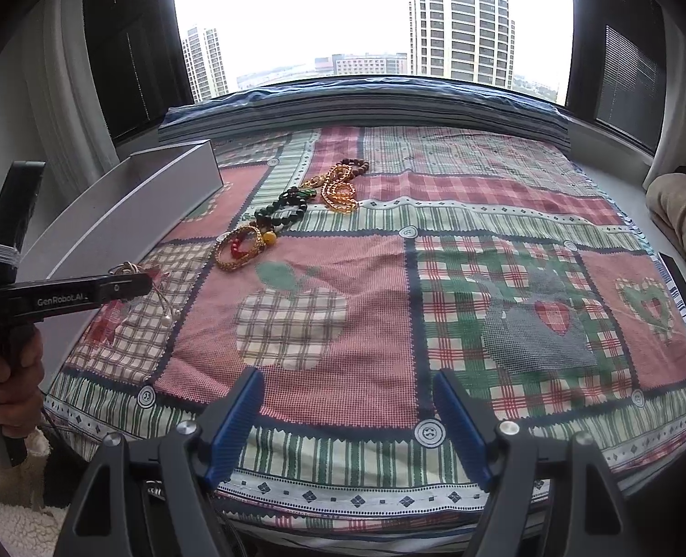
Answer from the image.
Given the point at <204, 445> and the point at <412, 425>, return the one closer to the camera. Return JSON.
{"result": "point at <204, 445>"}
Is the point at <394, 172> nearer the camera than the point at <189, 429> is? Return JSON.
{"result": false}
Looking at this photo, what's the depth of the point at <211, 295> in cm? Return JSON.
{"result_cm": 29.4}
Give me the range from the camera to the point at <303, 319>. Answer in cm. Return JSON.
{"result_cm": 26.0}
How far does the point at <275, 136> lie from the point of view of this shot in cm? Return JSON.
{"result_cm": 63.1}
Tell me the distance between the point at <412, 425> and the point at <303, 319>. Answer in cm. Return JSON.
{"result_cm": 13.6}
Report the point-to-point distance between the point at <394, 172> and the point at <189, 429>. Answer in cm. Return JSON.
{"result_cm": 47.0}
